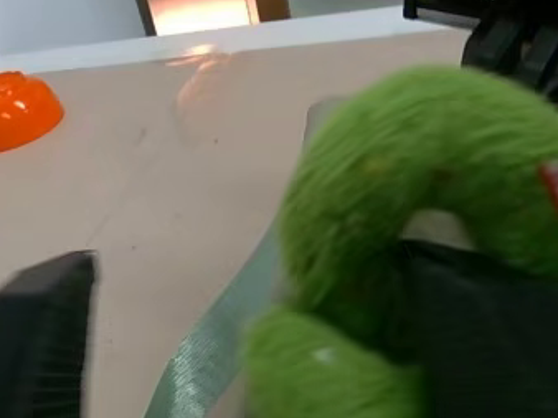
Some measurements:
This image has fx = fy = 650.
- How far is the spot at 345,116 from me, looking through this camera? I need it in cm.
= 10.4
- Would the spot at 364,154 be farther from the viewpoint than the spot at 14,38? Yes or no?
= No.
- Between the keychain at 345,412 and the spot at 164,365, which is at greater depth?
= spot at 164,365
